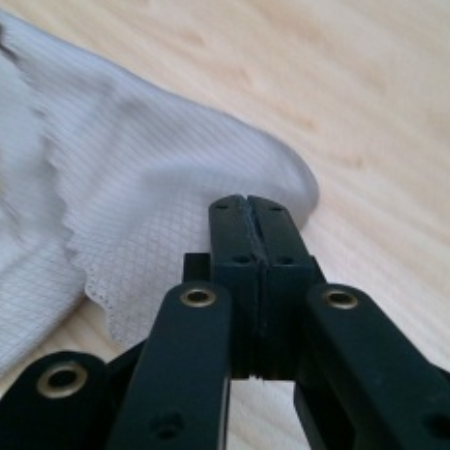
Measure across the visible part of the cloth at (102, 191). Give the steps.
Actual size ≈ 10.6 cm
Edges: (28, 353), (151, 86)
Apparent size = √((151 − 28)² + (353 − 86)²) = 294 px
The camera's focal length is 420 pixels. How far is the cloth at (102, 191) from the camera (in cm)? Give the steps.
Depth = focal length × actual size ÷ apparent size = 420 × 10.6 ÷ 294 = 15.1 cm
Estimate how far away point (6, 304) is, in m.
0.14
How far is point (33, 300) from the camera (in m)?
0.14
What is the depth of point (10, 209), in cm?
16.9
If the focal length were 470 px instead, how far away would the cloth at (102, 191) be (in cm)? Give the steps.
Depth = focal length × actual size ÷ apparent size = 470 × 10.6 ÷ 294 = 16.9 cm
